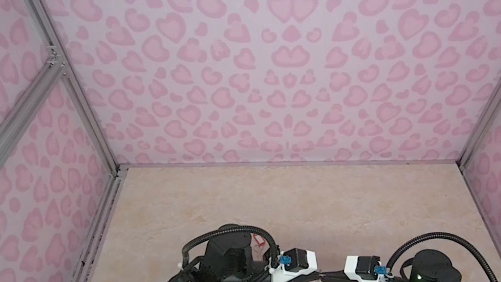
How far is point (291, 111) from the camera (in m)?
1.105
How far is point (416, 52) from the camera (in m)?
0.966
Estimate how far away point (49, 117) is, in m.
0.938
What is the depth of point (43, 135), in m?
0.914
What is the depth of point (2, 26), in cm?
77.0
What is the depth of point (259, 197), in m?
1.144
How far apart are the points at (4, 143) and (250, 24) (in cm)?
60.6
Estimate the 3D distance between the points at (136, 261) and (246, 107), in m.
0.541
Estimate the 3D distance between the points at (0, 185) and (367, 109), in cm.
95.6
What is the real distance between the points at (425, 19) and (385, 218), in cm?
53.4
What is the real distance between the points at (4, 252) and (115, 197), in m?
0.408
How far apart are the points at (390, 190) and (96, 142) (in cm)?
94.0
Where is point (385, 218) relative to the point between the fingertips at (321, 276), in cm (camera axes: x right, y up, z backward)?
24.3, 8.5, -38.5
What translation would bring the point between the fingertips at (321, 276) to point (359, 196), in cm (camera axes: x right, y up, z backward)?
18.3, 15.1, -44.5
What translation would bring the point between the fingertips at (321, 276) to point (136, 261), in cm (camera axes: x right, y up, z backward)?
-46.6, -2.7, -30.9
